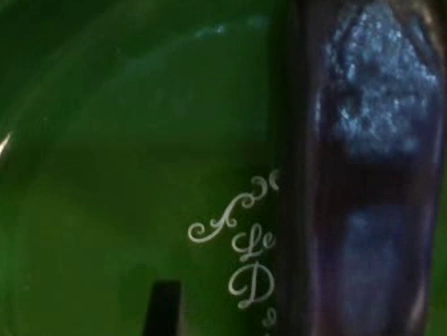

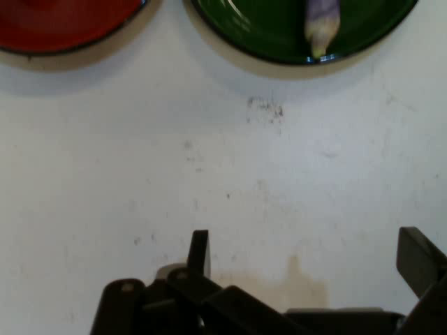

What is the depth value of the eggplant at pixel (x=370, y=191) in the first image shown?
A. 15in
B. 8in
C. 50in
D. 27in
B

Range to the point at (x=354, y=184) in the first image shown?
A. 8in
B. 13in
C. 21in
A

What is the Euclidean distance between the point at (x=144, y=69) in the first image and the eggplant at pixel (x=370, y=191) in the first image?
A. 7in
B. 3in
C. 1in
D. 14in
B

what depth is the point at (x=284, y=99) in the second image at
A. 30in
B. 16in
B

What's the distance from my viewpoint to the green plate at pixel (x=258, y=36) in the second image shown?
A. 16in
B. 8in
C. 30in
A

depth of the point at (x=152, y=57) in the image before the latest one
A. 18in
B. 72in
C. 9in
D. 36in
C

